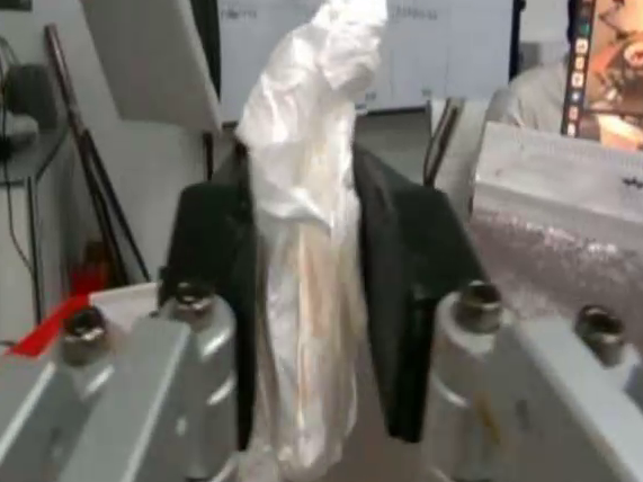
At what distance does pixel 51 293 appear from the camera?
1.813 m

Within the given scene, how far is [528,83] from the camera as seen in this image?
66.24 inches

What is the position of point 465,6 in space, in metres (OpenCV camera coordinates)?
(0.696, -0.863, 2.687)

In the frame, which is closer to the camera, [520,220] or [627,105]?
[520,220]

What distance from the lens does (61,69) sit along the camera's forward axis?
2280 mm

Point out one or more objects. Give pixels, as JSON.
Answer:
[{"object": "crumpled tissue", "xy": [313, 228]}]

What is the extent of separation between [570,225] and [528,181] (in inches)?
0.71

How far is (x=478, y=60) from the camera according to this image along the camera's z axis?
2771 millimetres

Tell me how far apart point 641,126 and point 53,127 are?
1986 millimetres

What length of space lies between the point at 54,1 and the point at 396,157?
1748 millimetres

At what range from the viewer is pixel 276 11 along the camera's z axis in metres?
2.403

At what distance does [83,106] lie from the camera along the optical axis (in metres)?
2.386

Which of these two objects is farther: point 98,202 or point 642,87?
point 98,202

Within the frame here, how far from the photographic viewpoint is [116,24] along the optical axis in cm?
149.0

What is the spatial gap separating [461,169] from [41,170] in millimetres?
1380

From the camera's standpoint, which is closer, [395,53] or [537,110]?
[537,110]

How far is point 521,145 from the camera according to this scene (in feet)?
0.709

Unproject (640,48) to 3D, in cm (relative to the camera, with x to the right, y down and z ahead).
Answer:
(61.4, -28.2, 110.7)
